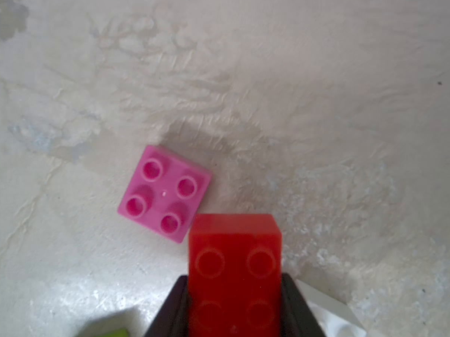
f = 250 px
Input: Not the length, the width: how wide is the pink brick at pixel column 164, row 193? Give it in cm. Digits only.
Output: 3.2
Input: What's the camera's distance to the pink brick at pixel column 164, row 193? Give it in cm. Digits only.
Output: 11.2
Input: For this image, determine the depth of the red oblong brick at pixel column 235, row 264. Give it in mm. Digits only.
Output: 80
